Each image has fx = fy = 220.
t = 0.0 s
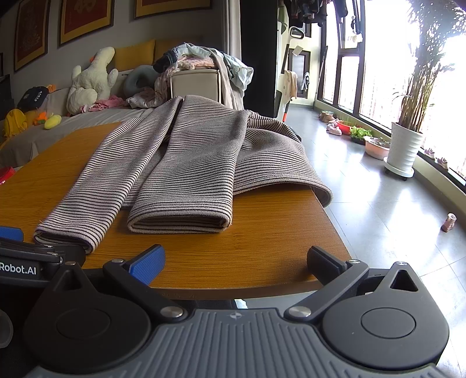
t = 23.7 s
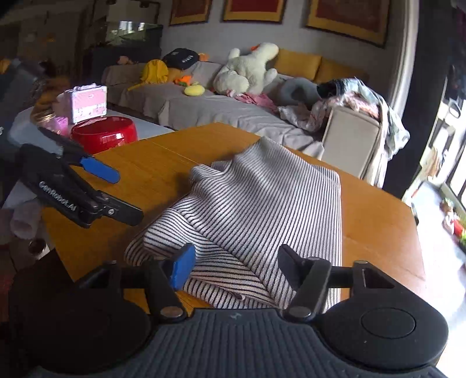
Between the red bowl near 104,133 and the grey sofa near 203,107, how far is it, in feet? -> 3 feet
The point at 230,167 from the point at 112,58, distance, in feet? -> 8 feet
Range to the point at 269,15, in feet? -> 5 feet
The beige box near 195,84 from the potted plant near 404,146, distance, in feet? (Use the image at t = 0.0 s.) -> 5 feet
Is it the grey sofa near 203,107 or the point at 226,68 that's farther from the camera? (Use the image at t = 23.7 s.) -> the point at 226,68
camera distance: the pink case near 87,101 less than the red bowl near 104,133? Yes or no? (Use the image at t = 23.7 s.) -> no
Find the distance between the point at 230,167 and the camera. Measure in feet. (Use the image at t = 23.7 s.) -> 1 foot
